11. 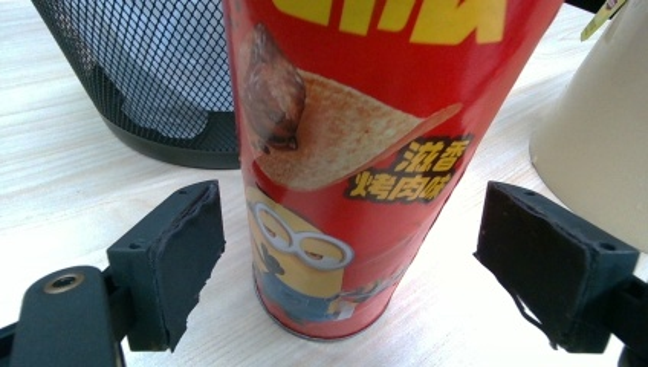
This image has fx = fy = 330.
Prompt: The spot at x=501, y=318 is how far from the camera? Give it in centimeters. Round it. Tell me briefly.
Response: Close to 15 cm.

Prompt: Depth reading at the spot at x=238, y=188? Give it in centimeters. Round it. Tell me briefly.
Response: It's about 19 cm away.

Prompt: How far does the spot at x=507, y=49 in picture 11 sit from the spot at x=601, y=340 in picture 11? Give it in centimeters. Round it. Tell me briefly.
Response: Roughly 7 cm.

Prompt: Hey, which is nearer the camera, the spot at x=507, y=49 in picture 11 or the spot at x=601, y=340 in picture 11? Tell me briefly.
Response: The spot at x=507, y=49 in picture 11 is closer.

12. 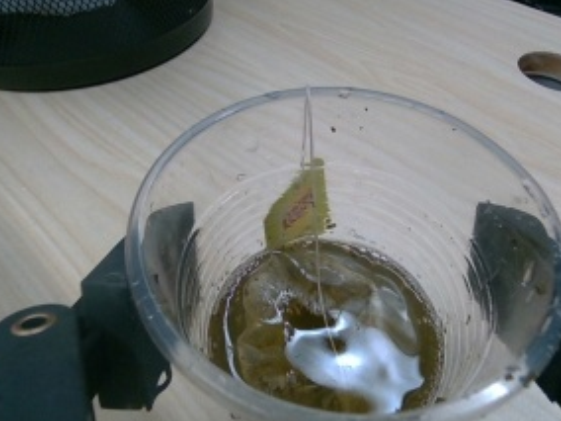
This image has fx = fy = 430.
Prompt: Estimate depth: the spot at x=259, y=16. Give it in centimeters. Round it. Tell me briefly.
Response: 31 cm or so.

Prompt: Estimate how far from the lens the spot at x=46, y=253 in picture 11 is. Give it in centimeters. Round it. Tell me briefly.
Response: About 16 cm.

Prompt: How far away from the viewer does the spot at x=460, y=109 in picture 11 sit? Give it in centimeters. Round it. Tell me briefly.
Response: Close to 6 cm.

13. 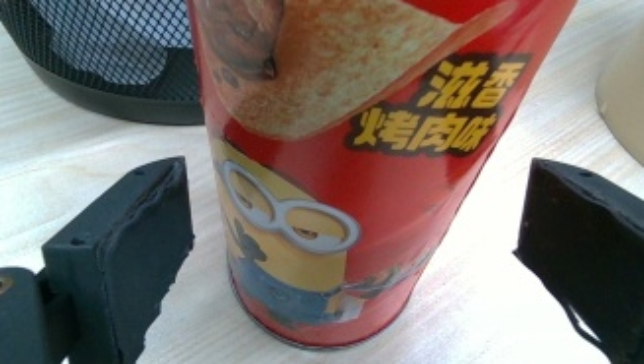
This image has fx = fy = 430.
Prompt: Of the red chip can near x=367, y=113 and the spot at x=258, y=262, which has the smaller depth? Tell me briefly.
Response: The red chip can near x=367, y=113 is the nearer one.

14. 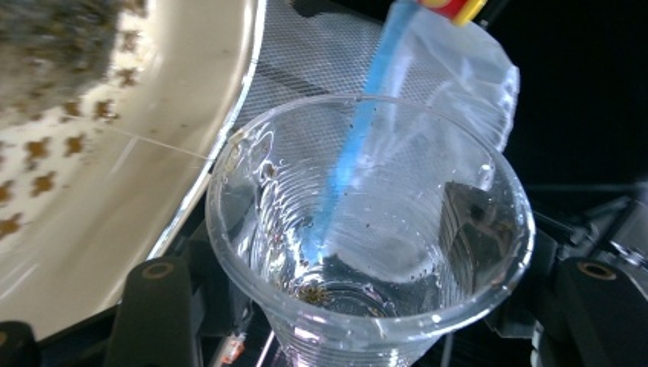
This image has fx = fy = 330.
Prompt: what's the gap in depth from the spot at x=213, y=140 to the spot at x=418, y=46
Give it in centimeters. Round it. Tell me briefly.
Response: Roughly 11 cm farther from the camera.

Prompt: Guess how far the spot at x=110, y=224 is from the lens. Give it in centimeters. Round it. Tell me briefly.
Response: 10 cm or so.

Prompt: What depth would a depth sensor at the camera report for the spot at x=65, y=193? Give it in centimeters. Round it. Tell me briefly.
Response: Roughly 10 cm from the viewpoint.

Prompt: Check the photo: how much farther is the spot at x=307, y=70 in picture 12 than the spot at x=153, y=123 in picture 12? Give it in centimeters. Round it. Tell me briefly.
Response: The spot at x=307, y=70 in picture 12 is 4 cm farther back.

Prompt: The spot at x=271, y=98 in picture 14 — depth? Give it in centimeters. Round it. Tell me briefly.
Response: Somewhere near 24 cm.

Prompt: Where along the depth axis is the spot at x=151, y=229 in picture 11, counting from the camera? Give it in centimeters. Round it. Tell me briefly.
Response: The depth is 7 cm.

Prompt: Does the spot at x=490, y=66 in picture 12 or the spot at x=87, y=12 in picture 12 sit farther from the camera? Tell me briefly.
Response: It's the spot at x=490, y=66 in picture 12.

